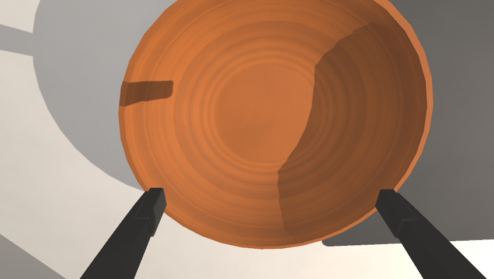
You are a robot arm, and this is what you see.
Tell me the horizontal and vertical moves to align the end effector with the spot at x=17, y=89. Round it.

The move is 17 cm left and 2 cm up.

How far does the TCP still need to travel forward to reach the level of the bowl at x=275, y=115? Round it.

Approximately 9 cm.

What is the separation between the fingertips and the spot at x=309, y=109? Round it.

About 9 cm.

